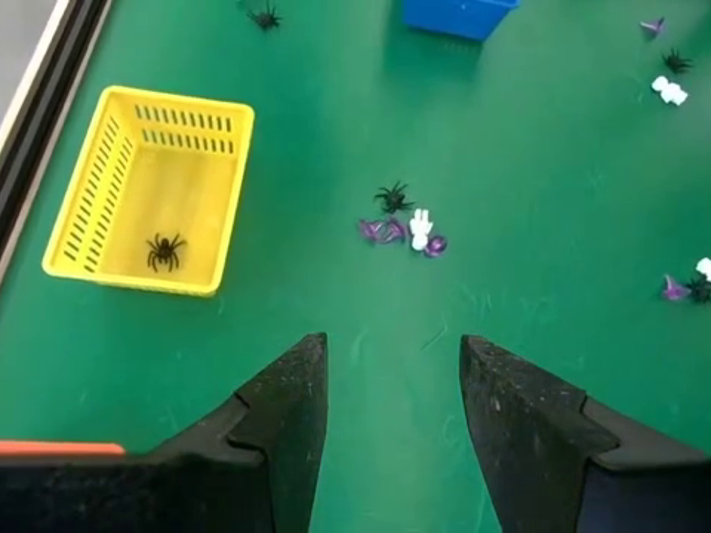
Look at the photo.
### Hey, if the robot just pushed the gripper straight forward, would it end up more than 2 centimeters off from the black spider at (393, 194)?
Yes.

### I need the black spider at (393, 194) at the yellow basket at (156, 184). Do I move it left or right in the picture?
Left.

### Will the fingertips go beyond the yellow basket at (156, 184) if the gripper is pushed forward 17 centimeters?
No.

